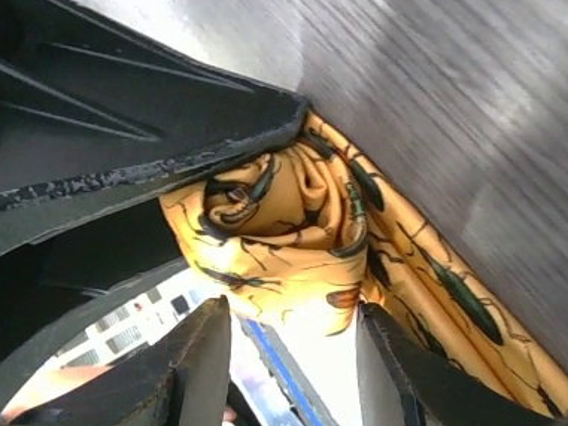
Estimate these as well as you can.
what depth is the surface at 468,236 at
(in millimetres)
114 mm
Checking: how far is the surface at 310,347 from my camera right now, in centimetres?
29.2 cm
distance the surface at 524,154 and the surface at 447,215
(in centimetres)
3.0 cm
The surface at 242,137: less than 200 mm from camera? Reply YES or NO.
YES
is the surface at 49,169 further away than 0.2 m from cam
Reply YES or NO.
NO
